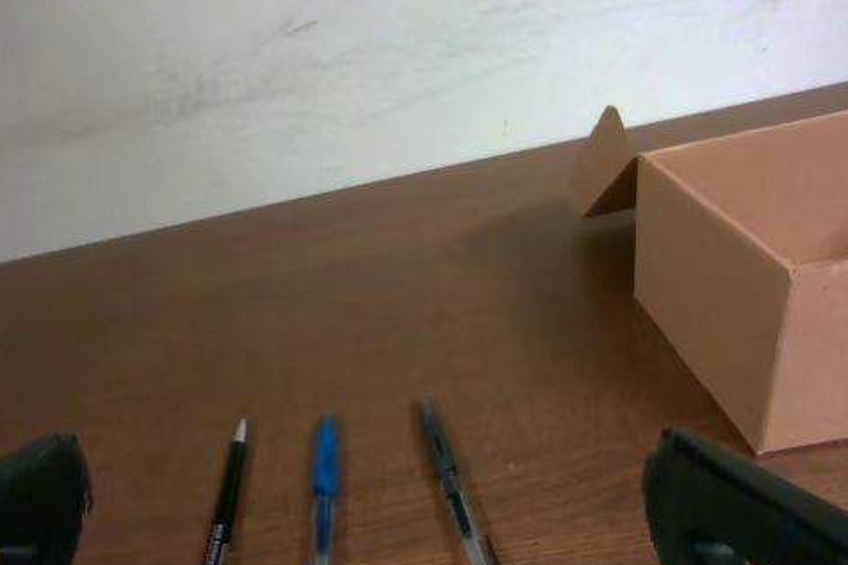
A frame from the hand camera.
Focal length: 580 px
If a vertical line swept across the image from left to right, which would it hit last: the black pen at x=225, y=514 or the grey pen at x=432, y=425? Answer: the grey pen
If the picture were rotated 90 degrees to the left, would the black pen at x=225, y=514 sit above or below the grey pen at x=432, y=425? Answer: below
